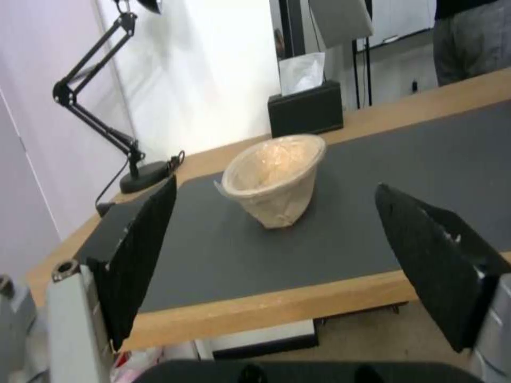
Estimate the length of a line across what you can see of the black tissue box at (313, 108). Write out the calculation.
Actual size: about 19.3 cm
Edges: (269, 115), (341, 104)
Size in pixels = sqrt((341 - 269)^2 + (115 - 104)^2) = 73 px
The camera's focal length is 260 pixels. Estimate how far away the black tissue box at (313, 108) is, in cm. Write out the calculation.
Depth = focal length * actual size / size in pixels = 260 * 19.3 / 73 = 68.7 cm
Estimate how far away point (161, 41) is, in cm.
81.7
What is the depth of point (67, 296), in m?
0.07
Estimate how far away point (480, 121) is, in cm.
50.3
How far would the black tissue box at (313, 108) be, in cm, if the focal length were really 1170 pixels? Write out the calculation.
Depth = focal length * actual size / size in pixels = 1170 * 19.3 / 73 = 309.3 cm
